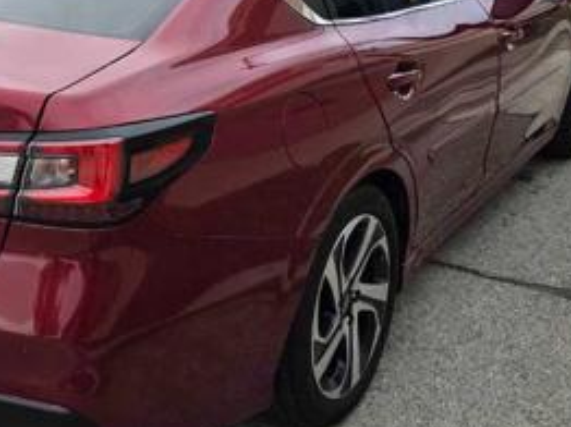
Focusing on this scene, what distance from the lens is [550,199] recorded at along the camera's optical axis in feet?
16.5

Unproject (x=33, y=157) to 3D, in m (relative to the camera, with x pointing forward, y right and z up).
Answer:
(2.00, -0.53, 0.12)

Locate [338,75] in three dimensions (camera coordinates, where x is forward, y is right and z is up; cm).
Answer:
(271, 15, 39)

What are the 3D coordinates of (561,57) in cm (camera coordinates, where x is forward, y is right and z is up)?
(485, 132, 76)

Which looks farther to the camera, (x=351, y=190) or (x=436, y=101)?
(x=436, y=101)

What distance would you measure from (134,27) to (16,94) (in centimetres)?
46

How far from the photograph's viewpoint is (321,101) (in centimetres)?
261

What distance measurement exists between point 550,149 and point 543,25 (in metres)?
1.17

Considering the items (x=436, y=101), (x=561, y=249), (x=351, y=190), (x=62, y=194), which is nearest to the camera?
(x=62, y=194)

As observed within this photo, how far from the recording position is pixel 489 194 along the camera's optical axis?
422 centimetres

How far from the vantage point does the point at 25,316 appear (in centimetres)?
204

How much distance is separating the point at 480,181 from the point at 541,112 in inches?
34.3

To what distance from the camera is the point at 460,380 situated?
11.1 ft

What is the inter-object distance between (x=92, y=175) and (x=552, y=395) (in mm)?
1945

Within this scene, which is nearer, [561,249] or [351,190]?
[351,190]

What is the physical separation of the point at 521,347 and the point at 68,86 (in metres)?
2.15

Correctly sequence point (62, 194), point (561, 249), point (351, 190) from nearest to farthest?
point (62, 194) < point (351, 190) < point (561, 249)

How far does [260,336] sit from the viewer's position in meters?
2.51

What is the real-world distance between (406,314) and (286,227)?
1405mm

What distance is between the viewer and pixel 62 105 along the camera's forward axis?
202 cm

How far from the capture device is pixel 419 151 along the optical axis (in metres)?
3.22

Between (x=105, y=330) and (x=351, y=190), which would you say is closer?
(x=105, y=330)

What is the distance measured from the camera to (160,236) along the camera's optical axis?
83.6 inches
